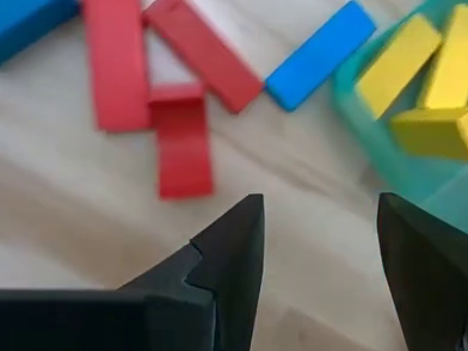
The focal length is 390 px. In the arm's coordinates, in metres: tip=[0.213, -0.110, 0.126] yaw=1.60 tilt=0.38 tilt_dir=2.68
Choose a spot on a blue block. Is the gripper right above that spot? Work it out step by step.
Blue block: pixel (10, 1)
Where the gripper would land: (259, 171)
Error right in the image ≈ -0.125 m
Error up in the image ≈ 0.086 m
Image right, in the arm's axes = (cos(yaw), sin(yaw)) = (cos(1.60), sin(1.60)) = (-0.029, 1.000)
Image up, in the arm's axes = (-sin(yaw), cos(yaw)) = (-1.000, -0.029)
Move = error right · image right + error up · image up = -0.125 · (-0.029, 1.000) + 0.086 · (-1.000, -0.029) = (-0.082, -0.127) m
Goal = tip + move = (0.213, -0.110) + (-0.082, -0.127) = (0.131, -0.237) m
Length of the move = √((-0.082)² + (-0.127)²) = 0.151 m
Lined up (within 0.02 m)? 0.151 ≥ 0.02, so no
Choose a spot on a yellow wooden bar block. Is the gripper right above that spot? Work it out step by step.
Yellow wooden bar block: pixel (450, 79)
Where the gripper would land: (259, 171)
Error right in the image ≈ 0.116 m
Error up in the image ≈ 0.058 m
Image right, in the arm's axes = (cos(yaw), sin(yaw)) = (cos(1.60), sin(1.60)) = (-0.029, 1.000)
Image up, in the arm's axes = (-sin(yaw), cos(yaw)) = (-1.000, -0.029)
Move = error right · image right + error up · image up = 0.116 · (-0.029, 1.000) + 0.058 · (-1.000, -0.029) = (-0.061, 0.114) m
Goal = tip + move = (0.213, -0.110) + (-0.061, 0.114) = (0.152, 0.004) m
Length of the move = √((-0.061)² + 0.114²) = 0.129 m
Lined up (within 0.02 m)? 0.129 ≥ 0.02, so no
